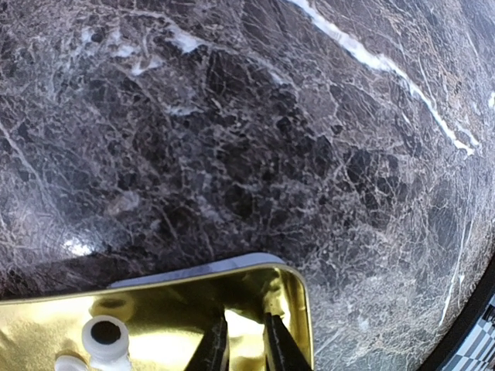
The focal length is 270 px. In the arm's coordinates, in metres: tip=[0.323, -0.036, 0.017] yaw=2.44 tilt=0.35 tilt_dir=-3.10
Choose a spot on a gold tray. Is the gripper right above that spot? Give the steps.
Gold tray: pixel (167, 316)
Where the gripper would land: (243, 318)
Gap right in the picture ≈ -0.029 m
Gap up in the picture ≈ 0.010 m
Picture right, in the arm's axes = (cos(yaw), sin(yaw)) = (cos(2.44), sin(2.44)) = (-0.764, 0.645)
Picture up, in the arm's axes = (-sin(yaw), cos(yaw)) = (-0.645, -0.764)
Move = gap right × picture right + gap up × picture up = -0.029 × (-0.764, 0.645) + 0.010 × (-0.645, -0.764) = (0.016, -0.026) m
New position = tip + move = (0.323, -0.036) + (0.016, -0.026) = (0.339, -0.062) m
Length of the move = √(0.016² + (-0.026)²) = 0.031 m
Lined up (within 0.02 m)? 0.031 ≥ 0.02, so no
